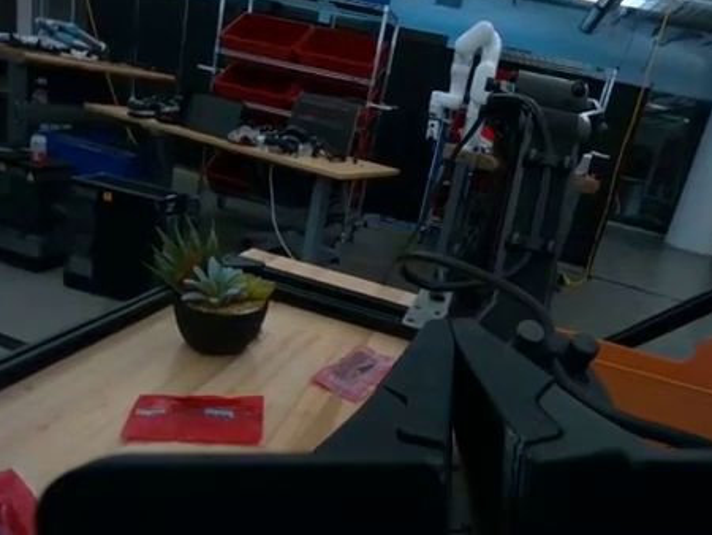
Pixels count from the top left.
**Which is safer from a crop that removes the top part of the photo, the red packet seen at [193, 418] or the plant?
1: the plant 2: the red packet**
2: the red packet

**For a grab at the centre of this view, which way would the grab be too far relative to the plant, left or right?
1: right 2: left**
1: right

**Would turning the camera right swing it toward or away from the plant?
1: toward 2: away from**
2: away from

